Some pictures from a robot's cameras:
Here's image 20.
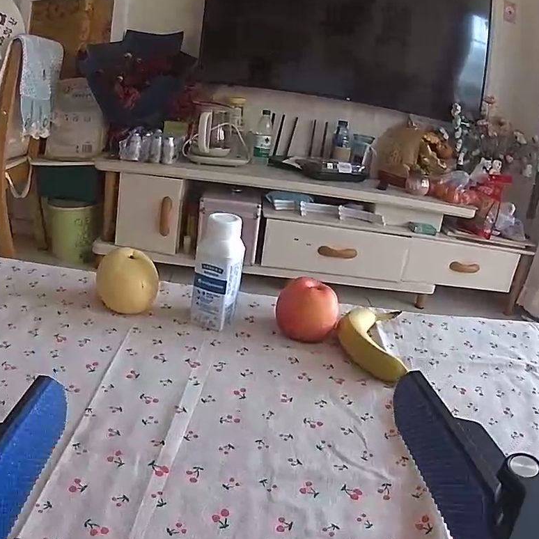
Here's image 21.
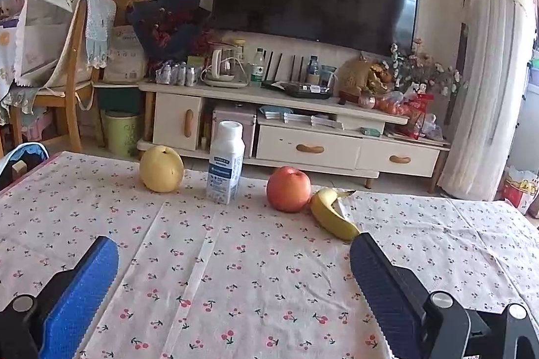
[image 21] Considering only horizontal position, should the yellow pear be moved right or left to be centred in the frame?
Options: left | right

right

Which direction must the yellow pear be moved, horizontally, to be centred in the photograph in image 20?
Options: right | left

right

